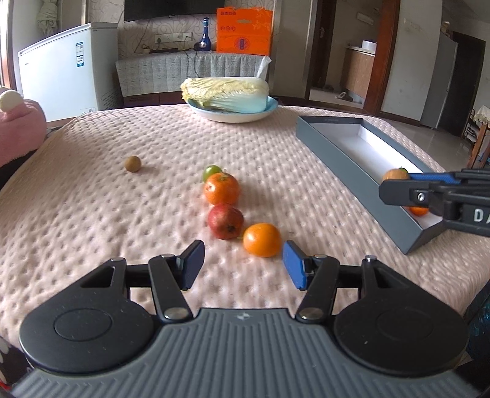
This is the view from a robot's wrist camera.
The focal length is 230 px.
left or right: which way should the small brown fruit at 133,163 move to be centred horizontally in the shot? right
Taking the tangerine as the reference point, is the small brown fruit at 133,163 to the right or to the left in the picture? left
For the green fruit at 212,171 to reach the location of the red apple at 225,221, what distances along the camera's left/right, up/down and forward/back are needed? right by 2.1 cm, down by 5.2 cm and back by 6.5 cm
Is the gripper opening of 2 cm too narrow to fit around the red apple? yes
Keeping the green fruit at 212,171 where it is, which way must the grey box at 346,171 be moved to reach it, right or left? left
